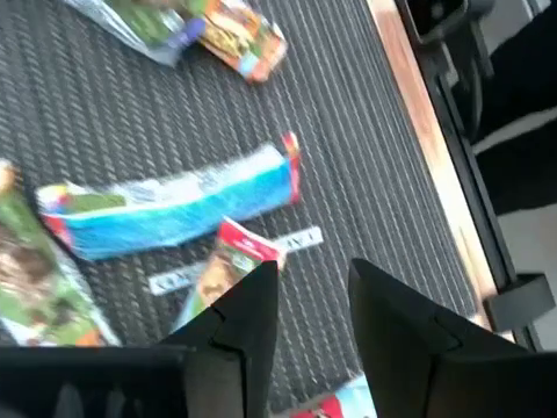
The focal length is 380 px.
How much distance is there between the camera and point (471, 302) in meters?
0.251

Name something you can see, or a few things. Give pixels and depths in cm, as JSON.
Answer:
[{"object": "green-wrapped bar", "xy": [19, 269], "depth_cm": 16.3}, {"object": "red-and-yellow wrapped bar", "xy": [228, 266], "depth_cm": 18.7}, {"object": "multicoloured bar", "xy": [203, 27], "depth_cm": 21.7}, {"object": "blue bar", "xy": [170, 209], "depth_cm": 18.6}]

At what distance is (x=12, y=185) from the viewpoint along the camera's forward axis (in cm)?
17.2

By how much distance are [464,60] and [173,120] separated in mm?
201

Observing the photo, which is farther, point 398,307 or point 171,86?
point 171,86

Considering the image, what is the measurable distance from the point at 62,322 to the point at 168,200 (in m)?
0.072

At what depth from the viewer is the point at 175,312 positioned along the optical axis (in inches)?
7.75

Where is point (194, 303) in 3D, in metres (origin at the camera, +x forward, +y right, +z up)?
(0.182, -0.041, -0.046)

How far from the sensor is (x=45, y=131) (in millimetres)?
195

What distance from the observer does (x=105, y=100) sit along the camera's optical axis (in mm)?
206

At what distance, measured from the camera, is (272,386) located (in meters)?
0.204

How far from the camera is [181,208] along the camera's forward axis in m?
0.188

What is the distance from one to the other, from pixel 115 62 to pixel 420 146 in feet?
0.660

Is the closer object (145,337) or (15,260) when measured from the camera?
(15,260)

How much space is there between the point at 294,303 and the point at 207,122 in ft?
0.383

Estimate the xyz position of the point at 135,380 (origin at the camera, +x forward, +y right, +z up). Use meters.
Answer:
(0.035, -0.013, -0.016)

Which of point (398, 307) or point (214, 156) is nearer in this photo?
point (398, 307)

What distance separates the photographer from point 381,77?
10.34 inches
